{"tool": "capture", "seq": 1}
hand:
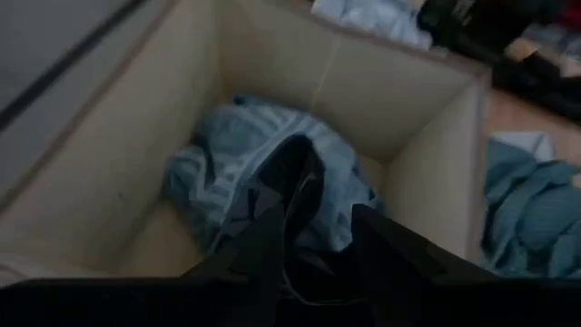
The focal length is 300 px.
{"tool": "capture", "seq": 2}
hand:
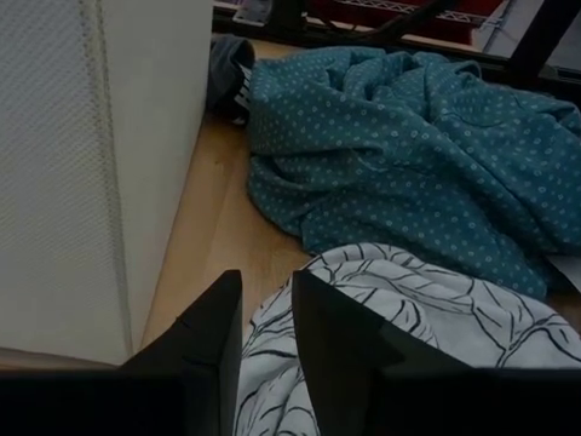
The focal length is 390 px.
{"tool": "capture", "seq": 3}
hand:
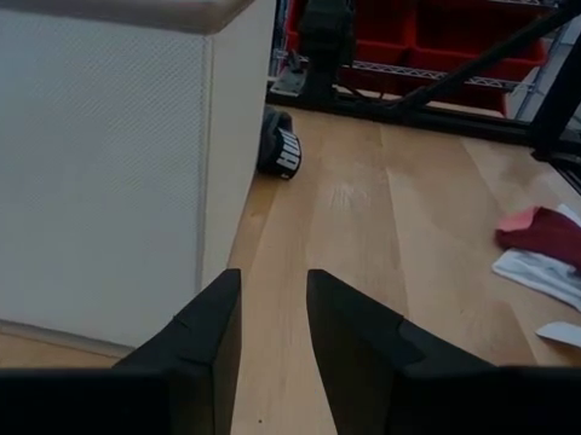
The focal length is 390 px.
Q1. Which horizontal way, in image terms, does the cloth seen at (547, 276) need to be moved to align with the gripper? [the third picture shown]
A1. Left.

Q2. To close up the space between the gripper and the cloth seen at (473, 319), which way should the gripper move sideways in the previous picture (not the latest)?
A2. Right.

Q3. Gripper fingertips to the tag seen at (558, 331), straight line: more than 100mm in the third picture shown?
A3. Yes.

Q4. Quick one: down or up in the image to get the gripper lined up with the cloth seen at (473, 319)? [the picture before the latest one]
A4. Down.

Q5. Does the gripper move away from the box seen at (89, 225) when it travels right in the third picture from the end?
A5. Yes.

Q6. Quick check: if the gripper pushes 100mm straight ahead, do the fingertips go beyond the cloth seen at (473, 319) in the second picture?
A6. Yes.

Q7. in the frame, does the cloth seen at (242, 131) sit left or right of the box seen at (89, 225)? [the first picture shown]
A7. Right.

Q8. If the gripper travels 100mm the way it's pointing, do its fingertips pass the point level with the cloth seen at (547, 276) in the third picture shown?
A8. No.

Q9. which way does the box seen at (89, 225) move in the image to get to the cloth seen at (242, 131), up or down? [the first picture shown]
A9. Up.

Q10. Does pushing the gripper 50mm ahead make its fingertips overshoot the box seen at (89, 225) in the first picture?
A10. No.

